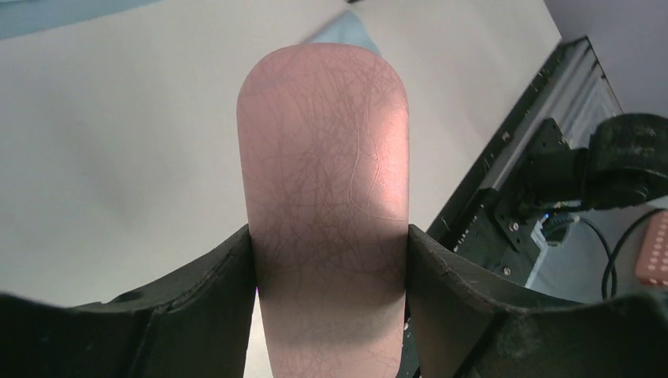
shallower of the spot at (x=110, y=258) and the spot at (x=201, y=325): The spot at (x=201, y=325).
shallower of the spot at (x=595, y=246) and the spot at (x=444, y=230): The spot at (x=444, y=230).
shallower of the spot at (x=354, y=303) and the spot at (x=68, y=164): The spot at (x=354, y=303).
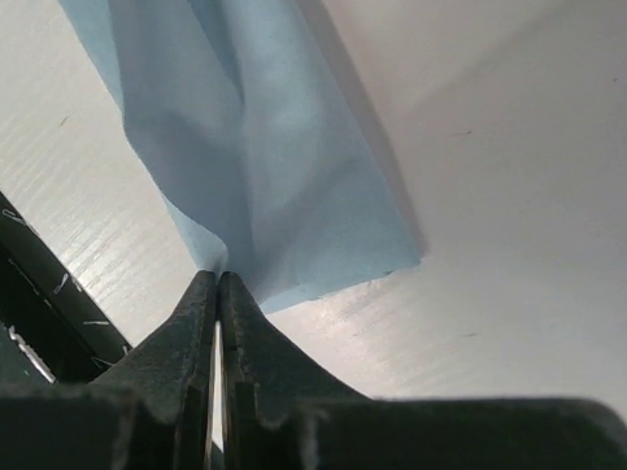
shallower of the spot at (x=517, y=195) and the spot at (x=46, y=342): The spot at (x=517, y=195).
